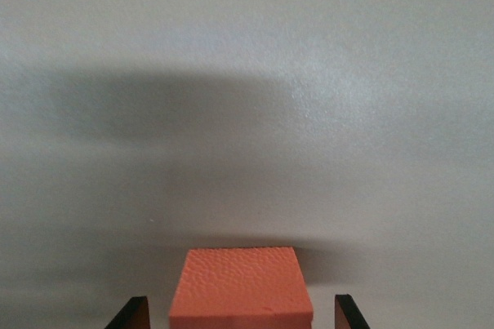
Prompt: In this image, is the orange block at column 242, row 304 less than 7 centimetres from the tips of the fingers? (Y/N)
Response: Y.

